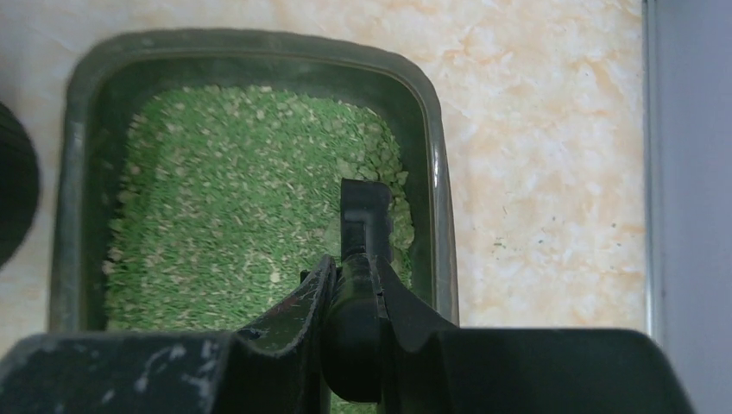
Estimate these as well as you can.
line length the scoop @ column 366, row 211 to the metal strip @ column 683, row 173 (metres): 0.451
the litter @ column 233, row 190 depth from viewpoint (metres): 0.293
camera depth of the scoop @ column 366, row 211 (metres): 0.188
farther target (the spot at column 172, row 191, the metal strip @ column 683, row 173): metal strip @ column 683, row 173
the spot at column 489, row 18/the spot at column 94, row 125 farther from lens: spot at column 489, row 18
the spot at column 519, row 386 or the spot at column 696, row 171 farther away: spot at column 696, row 171
